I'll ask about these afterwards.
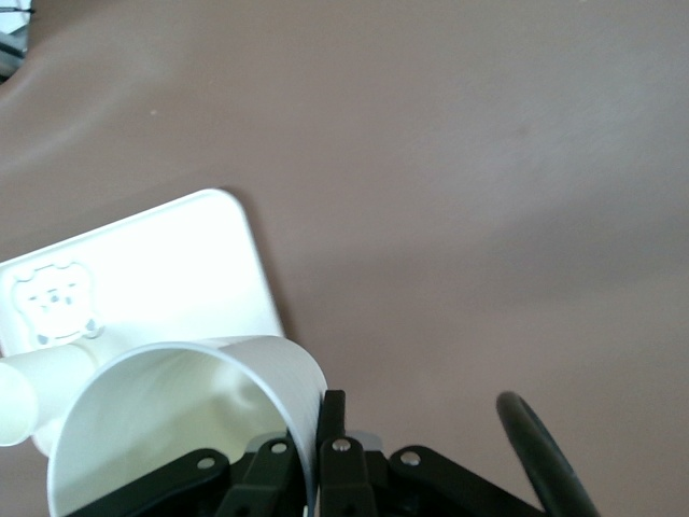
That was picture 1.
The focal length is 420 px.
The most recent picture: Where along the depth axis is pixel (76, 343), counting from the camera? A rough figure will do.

~17 in.

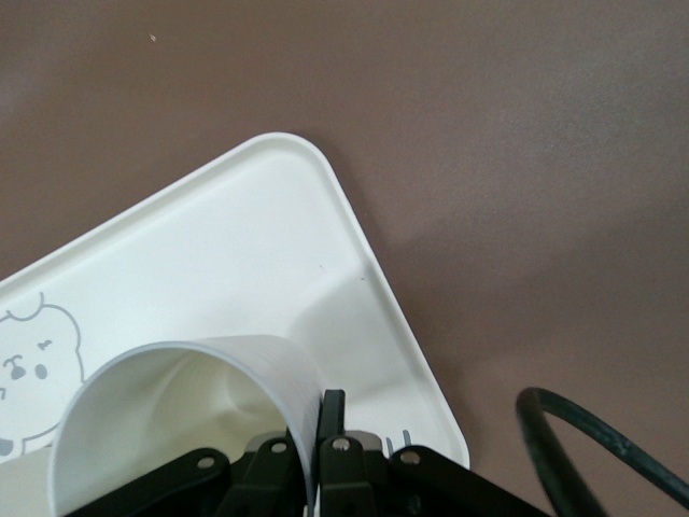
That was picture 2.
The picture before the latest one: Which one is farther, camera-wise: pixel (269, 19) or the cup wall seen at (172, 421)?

Pixel (269, 19).

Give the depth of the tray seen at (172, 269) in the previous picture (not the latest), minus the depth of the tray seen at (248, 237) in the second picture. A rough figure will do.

7 in.

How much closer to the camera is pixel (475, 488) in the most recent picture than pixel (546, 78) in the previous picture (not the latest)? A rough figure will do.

9 in.

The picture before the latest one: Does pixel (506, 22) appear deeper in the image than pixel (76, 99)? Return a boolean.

False

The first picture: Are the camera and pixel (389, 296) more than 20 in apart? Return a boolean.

False

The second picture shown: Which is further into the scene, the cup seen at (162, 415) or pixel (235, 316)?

Pixel (235, 316).

